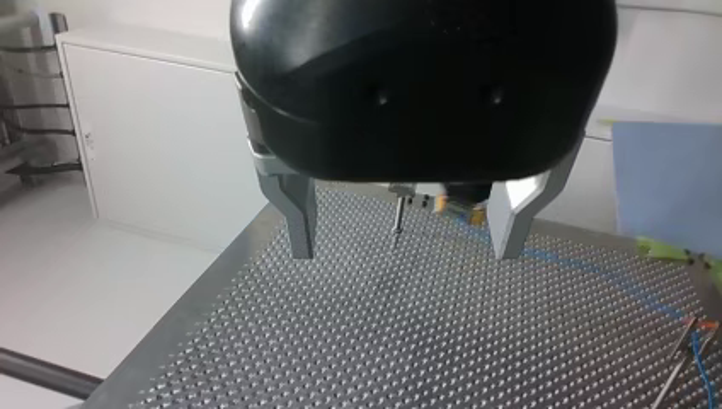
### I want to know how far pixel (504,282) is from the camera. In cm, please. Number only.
84.9

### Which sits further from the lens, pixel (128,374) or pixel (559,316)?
pixel (559,316)

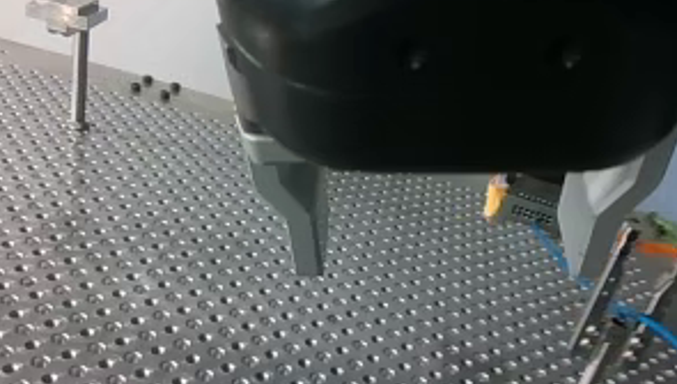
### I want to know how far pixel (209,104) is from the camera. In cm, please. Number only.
74.4

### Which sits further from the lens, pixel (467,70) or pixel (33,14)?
pixel (33,14)

